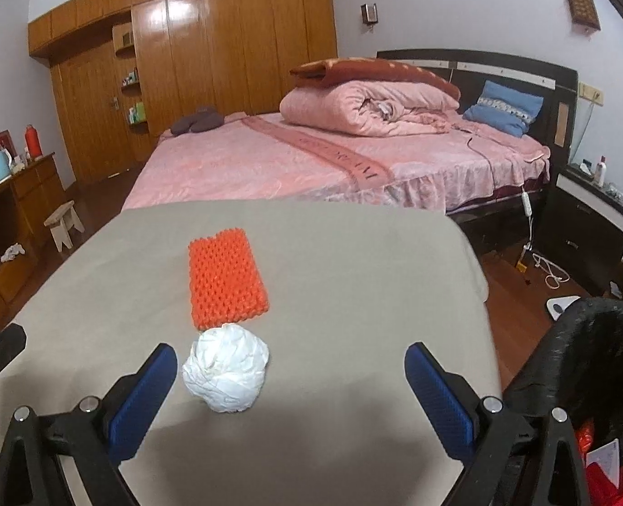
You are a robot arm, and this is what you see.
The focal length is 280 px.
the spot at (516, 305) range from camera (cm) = 84.4
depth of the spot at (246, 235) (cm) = 32.9
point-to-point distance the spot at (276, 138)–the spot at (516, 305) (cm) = 113.8
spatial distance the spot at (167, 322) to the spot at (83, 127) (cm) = 383.4
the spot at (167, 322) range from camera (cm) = 22.0
